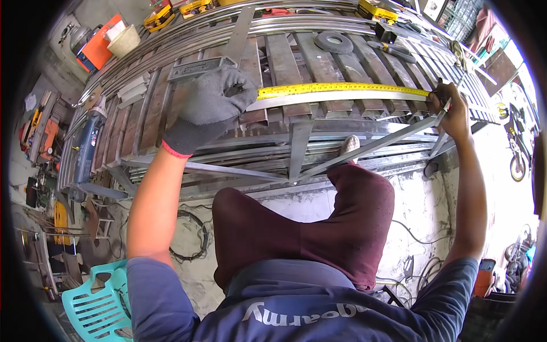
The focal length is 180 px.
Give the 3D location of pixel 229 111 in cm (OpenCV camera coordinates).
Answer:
(-7.1, -9.3, 23.8)

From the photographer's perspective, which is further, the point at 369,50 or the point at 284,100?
the point at 369,50

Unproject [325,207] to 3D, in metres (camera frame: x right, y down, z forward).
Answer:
(0.301, 0.210, 1.080)

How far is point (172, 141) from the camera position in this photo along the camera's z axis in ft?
0.740

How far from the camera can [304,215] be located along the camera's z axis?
1064mm

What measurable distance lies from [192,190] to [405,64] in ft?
3.883

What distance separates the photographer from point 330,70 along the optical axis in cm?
30.5

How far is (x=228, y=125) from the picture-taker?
0.819 feet

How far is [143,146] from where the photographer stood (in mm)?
280

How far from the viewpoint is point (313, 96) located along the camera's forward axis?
0.906 feet

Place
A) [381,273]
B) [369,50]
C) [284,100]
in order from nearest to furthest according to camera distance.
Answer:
[284,100]
[369,50]
[381,273]

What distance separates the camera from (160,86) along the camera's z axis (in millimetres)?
324

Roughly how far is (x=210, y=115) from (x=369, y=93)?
0.283 metres

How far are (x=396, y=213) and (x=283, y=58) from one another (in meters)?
1.249

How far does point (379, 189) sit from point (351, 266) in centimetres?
22.2

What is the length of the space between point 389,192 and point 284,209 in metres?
0.759

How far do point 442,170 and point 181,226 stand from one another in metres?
2.236

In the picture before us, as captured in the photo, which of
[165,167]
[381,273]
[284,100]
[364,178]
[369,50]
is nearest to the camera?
[165,167]

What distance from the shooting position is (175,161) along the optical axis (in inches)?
9.43

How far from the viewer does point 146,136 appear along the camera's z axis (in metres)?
0.285

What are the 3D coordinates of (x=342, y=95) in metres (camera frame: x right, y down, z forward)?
(0.116, -0.143, 0.275)

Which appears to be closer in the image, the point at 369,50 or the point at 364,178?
the point at 369,50
